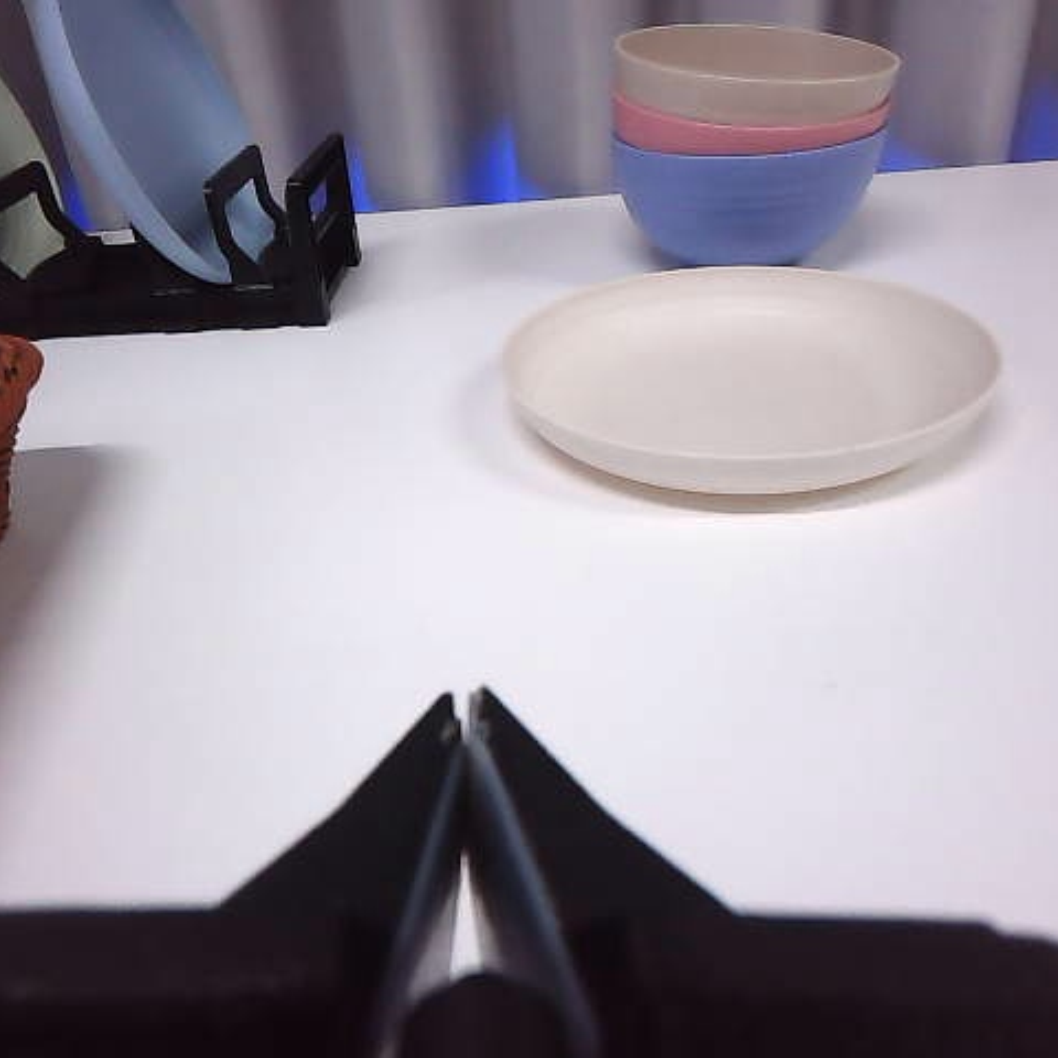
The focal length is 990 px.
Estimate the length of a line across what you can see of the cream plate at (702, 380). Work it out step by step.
Real span: about 18.8 cm
Opposite edges: (508, 380), (997, 380)
Span in the image = 997 - 508 = 489 px
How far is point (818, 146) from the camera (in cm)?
48.6
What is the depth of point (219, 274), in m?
0.546
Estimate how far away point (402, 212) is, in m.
0.737
